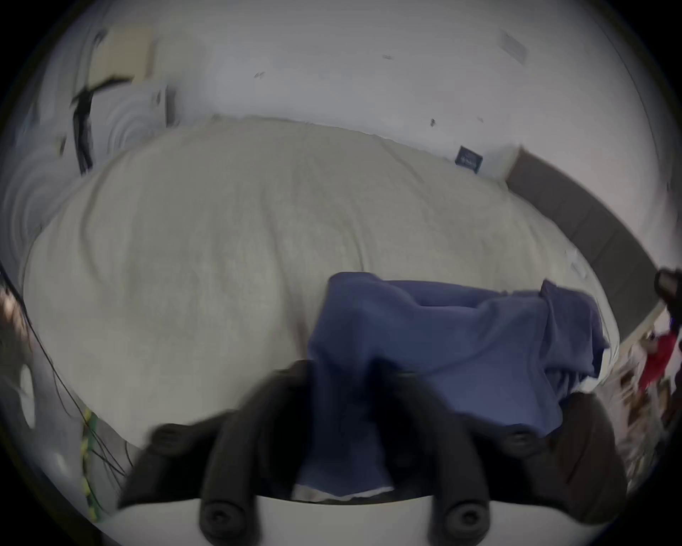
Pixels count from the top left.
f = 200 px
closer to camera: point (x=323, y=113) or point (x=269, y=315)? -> point (x=269, y=315)
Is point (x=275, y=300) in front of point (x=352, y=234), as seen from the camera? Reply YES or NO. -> YES
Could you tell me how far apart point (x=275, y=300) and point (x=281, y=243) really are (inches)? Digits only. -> 2.3
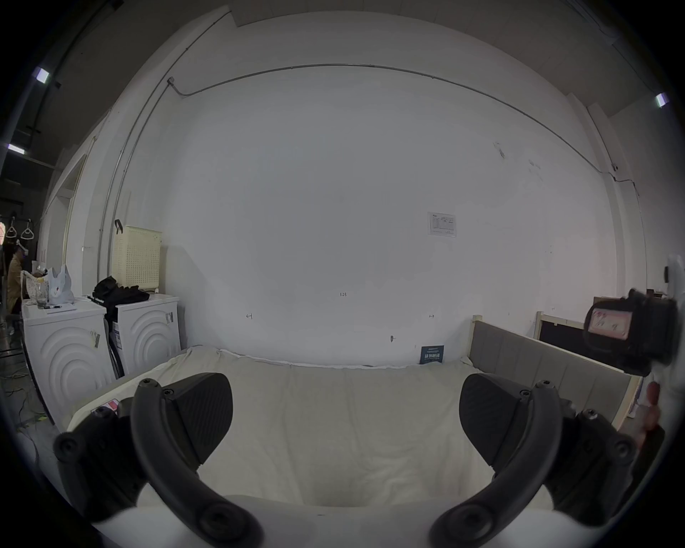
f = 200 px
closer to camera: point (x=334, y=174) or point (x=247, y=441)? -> point (x=247, y=441)
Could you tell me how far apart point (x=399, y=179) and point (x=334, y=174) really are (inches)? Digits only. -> 17.9
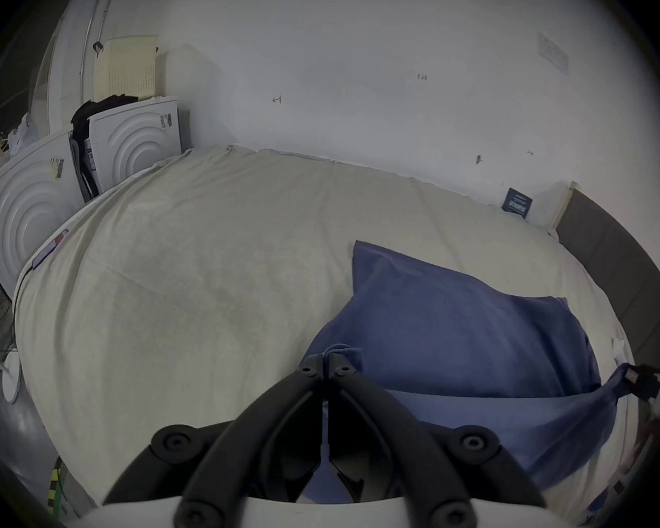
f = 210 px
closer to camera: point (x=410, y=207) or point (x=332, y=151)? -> point (x=410, y=207)
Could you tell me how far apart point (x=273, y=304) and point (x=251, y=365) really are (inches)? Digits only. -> 3.1
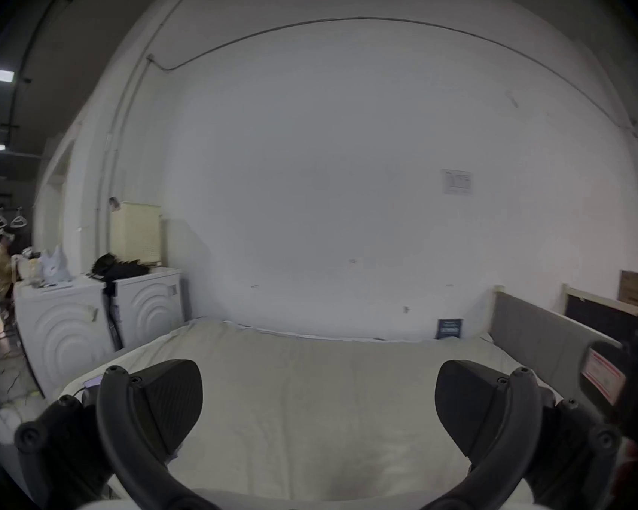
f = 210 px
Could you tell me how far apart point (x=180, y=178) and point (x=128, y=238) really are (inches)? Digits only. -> 26.5
